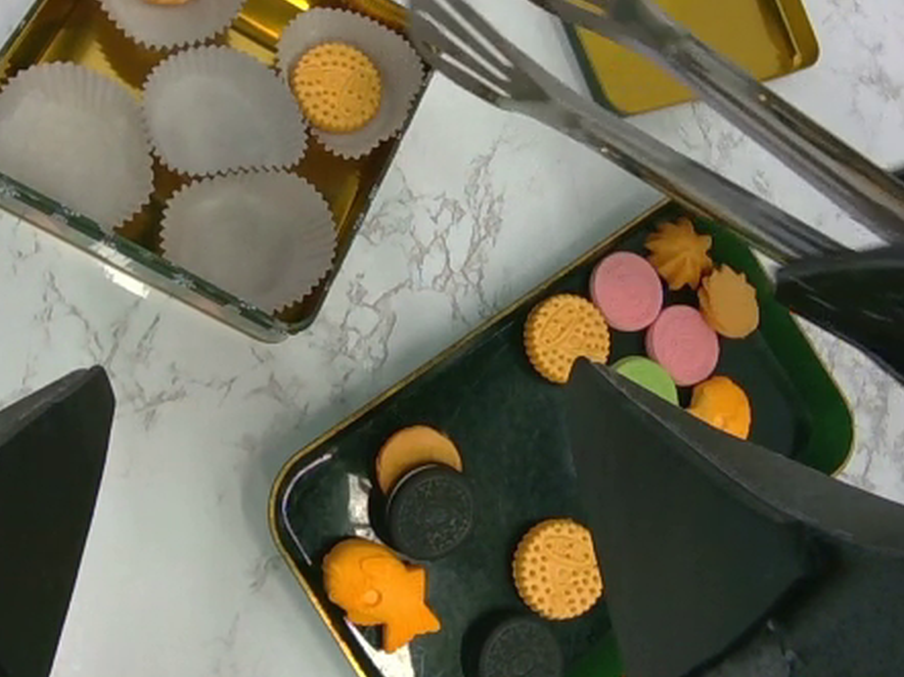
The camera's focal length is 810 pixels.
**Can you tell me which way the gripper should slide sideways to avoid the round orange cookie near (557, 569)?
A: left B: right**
A

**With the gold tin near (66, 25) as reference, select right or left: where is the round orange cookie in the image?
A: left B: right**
B

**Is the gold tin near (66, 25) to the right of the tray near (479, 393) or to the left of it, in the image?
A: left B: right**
A

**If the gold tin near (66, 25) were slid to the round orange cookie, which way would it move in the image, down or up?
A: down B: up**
A

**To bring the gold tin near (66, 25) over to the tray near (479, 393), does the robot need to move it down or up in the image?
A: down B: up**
A

